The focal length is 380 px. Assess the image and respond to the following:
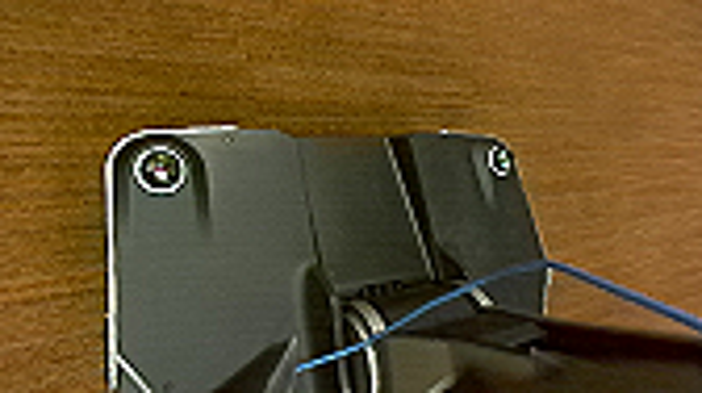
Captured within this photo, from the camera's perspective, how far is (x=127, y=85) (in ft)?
2.12

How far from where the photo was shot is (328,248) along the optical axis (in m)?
0.53

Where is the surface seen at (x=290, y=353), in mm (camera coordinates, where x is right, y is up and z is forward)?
(-70, -182, 439)

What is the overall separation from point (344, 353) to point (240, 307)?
0.13 m

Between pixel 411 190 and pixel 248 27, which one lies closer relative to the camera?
pixel 411 190

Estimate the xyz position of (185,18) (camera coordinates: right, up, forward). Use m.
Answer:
(-0.340, 0.366, 0.783)

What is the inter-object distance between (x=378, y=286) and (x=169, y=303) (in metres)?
0.27

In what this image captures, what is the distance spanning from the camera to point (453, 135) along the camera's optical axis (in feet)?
2.17

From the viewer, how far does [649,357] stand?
0.24 metres

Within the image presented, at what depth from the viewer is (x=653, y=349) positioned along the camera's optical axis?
0.807ft

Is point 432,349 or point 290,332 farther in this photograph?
point 290,332

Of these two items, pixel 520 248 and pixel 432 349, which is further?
pixel 520 248

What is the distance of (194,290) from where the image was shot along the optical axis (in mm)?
428

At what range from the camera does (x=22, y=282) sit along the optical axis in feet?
1.82

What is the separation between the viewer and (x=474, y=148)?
665mm

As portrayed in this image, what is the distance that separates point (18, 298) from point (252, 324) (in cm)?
38.6

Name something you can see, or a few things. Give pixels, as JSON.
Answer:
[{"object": "thin blue cable", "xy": [603, 286]}]

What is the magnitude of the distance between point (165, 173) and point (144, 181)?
23 millimetres
